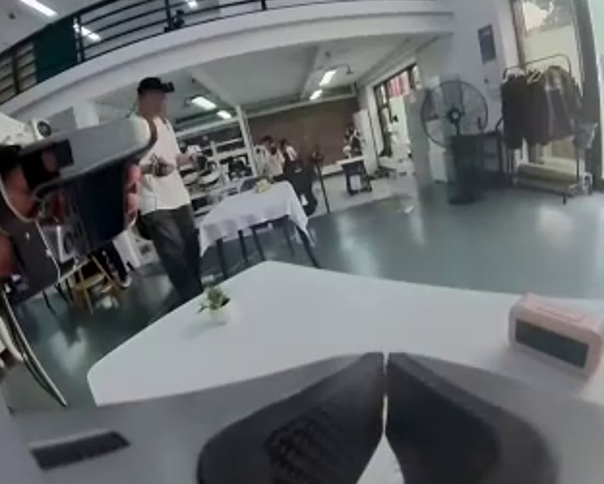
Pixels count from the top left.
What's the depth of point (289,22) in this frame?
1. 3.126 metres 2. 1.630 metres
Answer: 1
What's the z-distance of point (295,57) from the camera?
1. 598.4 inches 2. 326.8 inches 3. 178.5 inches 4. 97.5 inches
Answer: 3
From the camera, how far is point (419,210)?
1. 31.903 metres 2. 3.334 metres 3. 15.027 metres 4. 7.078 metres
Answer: 2
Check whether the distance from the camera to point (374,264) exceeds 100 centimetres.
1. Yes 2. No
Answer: 1
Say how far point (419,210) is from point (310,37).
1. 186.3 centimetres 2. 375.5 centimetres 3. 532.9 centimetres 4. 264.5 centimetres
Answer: 4
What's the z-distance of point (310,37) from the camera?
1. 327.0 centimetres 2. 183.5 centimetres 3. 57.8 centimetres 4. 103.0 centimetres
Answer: 1
